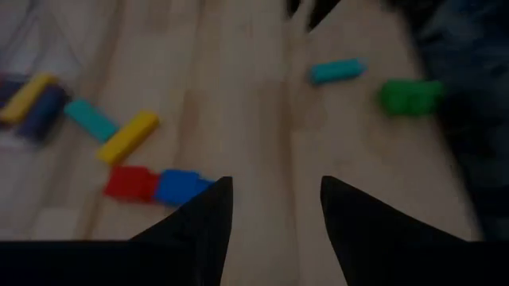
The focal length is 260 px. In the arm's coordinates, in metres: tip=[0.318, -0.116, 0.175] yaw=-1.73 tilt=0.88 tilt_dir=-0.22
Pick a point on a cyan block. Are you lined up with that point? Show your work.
Cyan block: at (80, 110)
Going straight down, the gripper lands at: (255, 251)
Gap right in the picture ≈ -0.213 m
Gap up in the picture ≈ 0.154 m
Picture right, in the arm's axes = (cos(yaw), sin(yaw)) = (cos(-1.73), sin(-1.73)) = (-0.159, -0.987)
Picture up, in the arm's axes = (-sin(yaw), cos(yaw)) = (0.987, -0.159)
Move = gap right × picture right + gap up × picture up = -0.213 × (-0.159, -0.987) + 0.154 × (0.987, -0.159) = (0.186, 0.186) m
Goal = tip + move = (0.318, -0.116) + (0.186, 0.186) = (0.504, 0.070) m
Length of the move = √(0.186² + 0.186²) = 0.263 m
Lined up (within 0.02 m)? 0.263 ≥ 0.02, so no
